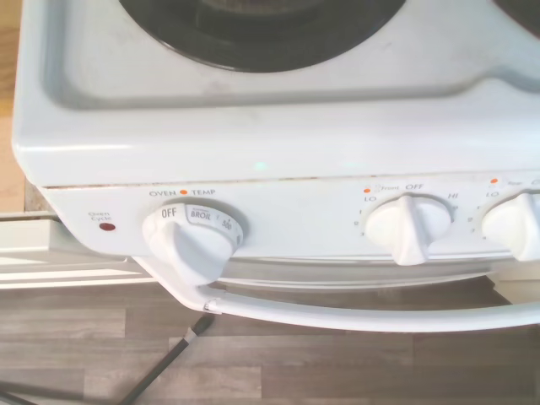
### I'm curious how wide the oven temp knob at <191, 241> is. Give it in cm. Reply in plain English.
The physical width of the oven temp knob at <191, 241> comes out to 5.4cm.

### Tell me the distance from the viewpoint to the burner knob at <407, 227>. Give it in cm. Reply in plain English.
Judging by eye, the burner knob at <407, 227> is 28.4cm from the camera.

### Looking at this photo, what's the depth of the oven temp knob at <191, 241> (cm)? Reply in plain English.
The distance from the camera to the oven temp knob at <191, 241> comes out to 29.1cm.

